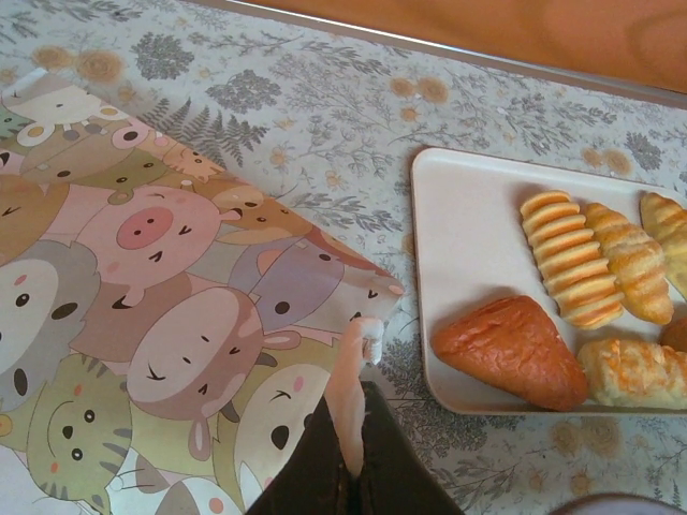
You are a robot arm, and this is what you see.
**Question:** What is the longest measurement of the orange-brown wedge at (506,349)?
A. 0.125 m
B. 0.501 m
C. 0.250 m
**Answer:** A

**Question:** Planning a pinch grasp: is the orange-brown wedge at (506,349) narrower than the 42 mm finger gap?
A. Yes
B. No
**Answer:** B

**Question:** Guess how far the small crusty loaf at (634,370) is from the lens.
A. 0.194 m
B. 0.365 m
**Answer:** B

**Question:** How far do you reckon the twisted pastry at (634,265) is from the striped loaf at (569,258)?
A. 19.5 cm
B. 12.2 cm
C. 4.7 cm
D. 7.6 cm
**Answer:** D

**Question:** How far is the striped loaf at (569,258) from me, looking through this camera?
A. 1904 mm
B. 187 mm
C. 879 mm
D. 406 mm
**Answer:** D

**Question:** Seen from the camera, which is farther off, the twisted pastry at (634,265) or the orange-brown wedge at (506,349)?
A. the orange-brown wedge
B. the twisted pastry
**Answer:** B

